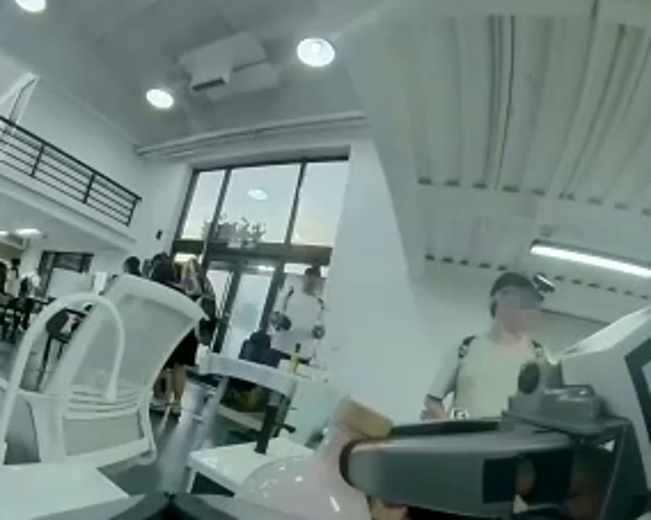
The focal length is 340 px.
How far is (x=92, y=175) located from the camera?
16.696 ft

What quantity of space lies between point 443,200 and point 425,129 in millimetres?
1097

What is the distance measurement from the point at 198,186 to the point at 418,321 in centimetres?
449.6

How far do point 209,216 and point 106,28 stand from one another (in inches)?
139.45

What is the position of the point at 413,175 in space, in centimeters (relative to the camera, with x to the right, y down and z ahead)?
(73.1, -68.5, 306.8)

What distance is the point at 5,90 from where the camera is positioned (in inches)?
147.52

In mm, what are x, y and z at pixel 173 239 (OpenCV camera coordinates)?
(-2727, -455, 6037)

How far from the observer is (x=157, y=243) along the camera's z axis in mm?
5856

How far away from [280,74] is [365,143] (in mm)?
1611

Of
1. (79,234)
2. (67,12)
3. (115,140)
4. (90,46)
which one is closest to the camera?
(67,12)

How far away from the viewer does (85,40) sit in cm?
408.1

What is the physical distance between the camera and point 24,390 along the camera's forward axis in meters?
0.478

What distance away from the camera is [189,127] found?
6.047 metres

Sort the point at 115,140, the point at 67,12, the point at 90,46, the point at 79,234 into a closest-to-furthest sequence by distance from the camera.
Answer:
the point at 67,12, the point at 90,46, the point at 79,234, the point at 115,140

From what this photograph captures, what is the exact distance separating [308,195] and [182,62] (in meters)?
2.863

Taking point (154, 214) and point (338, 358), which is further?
point (154, 214)

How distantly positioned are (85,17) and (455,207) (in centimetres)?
519.3

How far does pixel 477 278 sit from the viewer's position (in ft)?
15.930

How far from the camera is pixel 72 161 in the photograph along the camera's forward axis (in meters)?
4.728

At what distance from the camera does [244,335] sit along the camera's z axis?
5494mm

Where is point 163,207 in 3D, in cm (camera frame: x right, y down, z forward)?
(-289.2, -108.2, 604.0)
